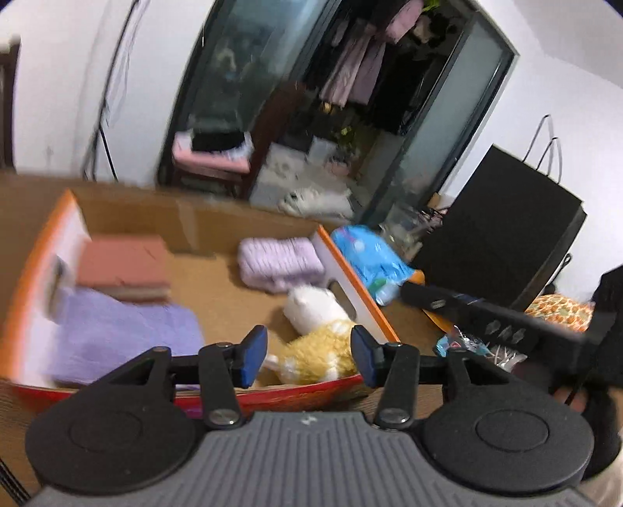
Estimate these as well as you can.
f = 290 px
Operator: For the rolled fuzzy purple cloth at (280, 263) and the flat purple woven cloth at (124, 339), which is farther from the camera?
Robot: the rolled fuzzy purple cloth
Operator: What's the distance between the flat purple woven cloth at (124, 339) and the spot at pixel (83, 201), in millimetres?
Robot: 170 millimeters
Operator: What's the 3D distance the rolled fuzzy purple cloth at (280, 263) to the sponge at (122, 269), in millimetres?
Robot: 177 millimeters
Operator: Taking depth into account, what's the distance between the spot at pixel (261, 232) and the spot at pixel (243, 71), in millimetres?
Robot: 1592 millimeters
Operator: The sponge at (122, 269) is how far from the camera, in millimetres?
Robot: 230 millimeters
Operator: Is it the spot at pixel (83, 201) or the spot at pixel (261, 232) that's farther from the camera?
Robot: the spot at pixel (261, 232)
